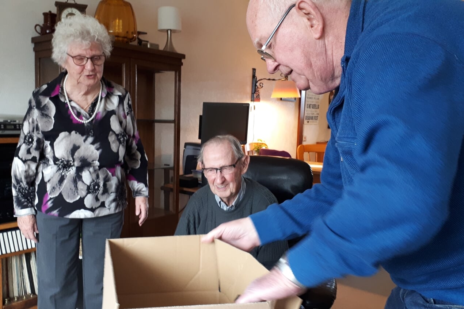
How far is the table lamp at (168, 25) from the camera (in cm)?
308.8
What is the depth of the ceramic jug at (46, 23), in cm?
251.4
